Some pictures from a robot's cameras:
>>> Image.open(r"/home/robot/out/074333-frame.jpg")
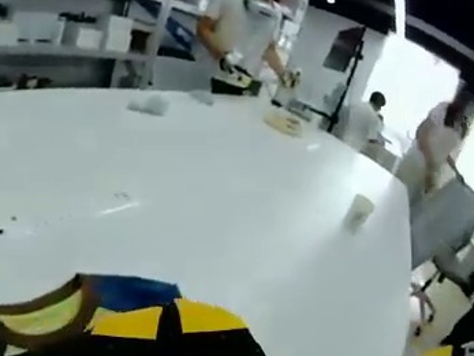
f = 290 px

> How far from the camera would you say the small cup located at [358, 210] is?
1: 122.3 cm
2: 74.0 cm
2
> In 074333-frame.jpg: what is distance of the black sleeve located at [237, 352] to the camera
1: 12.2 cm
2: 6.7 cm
2
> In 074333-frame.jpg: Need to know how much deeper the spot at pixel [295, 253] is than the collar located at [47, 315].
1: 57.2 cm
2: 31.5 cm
2
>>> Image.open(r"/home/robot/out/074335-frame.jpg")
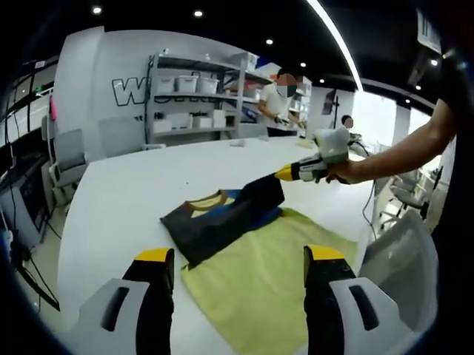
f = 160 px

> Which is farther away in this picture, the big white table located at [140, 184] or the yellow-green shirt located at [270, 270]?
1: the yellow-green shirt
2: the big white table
2
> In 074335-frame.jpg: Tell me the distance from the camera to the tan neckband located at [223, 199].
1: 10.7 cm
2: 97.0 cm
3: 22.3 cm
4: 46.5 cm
4
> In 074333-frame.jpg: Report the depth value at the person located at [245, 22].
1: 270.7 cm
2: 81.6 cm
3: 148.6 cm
3
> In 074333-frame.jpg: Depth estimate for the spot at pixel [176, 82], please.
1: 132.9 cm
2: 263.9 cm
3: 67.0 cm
1
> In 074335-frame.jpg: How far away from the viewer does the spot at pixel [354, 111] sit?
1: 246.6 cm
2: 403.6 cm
2
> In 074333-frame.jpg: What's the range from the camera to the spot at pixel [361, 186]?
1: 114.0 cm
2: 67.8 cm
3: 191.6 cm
1
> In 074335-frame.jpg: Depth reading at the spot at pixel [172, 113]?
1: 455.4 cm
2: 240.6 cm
2
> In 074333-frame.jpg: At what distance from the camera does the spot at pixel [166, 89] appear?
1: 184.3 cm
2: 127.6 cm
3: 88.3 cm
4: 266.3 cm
2
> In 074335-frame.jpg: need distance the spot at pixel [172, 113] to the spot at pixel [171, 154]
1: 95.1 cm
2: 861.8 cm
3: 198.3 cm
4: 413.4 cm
3
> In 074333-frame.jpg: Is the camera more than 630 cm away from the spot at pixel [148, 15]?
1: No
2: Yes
1
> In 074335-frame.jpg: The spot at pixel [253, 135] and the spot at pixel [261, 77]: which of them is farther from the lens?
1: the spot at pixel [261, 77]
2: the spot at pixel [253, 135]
1
